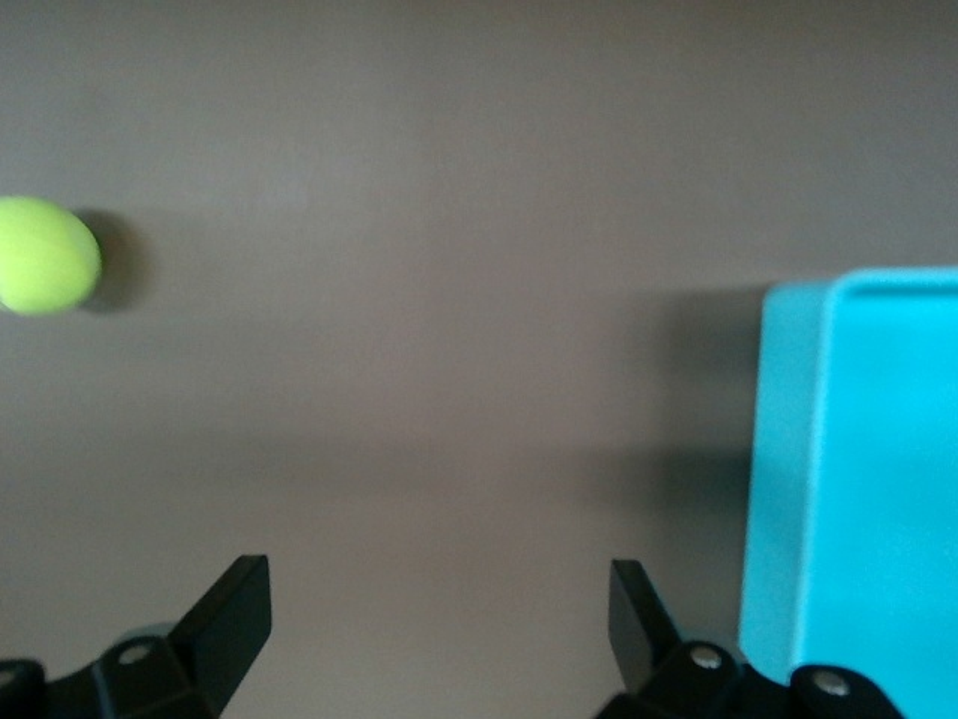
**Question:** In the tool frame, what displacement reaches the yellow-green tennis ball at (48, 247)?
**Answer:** left 22.4 centimeters, up 10.4 centimeters, forward 16.4 centimeters

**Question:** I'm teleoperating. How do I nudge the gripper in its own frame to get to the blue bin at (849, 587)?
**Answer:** right 24.1 centimeters, down 10.3 centimeters, forward 18.1 centimeters

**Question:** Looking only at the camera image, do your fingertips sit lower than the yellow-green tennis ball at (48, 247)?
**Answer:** yes

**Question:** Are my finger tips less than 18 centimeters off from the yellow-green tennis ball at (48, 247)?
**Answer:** no

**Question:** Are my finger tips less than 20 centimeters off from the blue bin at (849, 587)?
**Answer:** no

